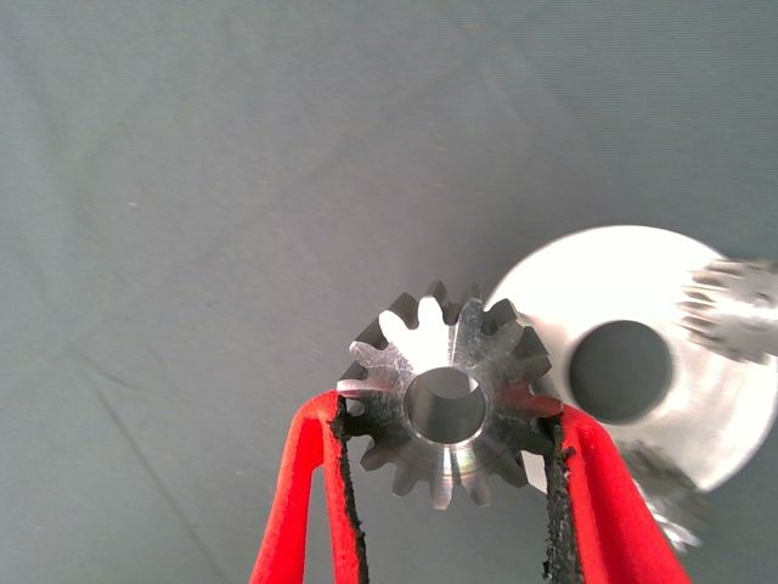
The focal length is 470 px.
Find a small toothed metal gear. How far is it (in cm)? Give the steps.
Pixel: (446, 441)
Edges: (411, 296), (488, 503)
Apparent span = √((488 − 411)² + (503 − 296)²) = 221 px
Actual span ≈ 4.3 cm
Depth = focal length × actual span / apparent span = 470 × 4.3 / 221 = 9.1 cm
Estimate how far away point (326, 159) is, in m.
0.228
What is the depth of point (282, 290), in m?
0.239
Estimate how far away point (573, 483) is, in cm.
7.3
